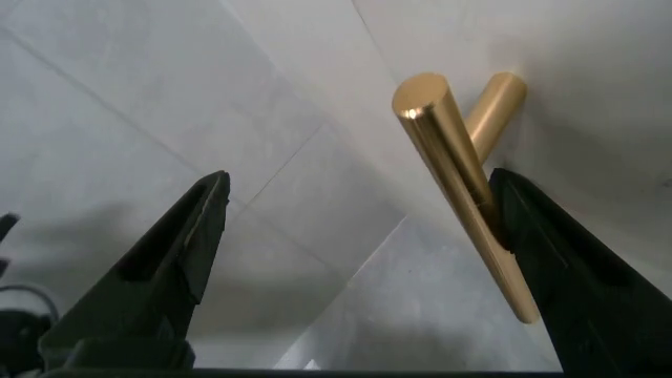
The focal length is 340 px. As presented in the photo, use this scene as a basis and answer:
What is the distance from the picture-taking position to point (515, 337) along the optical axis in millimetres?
639

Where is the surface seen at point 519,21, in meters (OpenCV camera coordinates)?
(0.076, -0.069, 0.142)

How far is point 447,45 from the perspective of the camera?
0.627 ft

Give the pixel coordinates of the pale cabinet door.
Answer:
(599, 72)

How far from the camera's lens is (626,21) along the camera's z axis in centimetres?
11.0

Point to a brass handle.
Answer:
(468, 200)

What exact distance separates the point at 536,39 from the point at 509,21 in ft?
0.045

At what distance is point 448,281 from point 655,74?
2.320 ft

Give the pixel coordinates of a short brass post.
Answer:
[494, 105]

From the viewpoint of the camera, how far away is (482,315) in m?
0.690

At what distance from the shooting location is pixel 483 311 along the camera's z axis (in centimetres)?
69.2

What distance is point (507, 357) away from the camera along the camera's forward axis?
0.632 m

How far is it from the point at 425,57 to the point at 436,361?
671mm

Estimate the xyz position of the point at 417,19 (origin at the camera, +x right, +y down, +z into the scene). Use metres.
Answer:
(0.046, -0.096, 0.196)

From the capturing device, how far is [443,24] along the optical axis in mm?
182

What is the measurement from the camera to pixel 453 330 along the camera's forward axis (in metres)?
0.712

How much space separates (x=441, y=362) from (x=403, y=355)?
8.9 centimetres
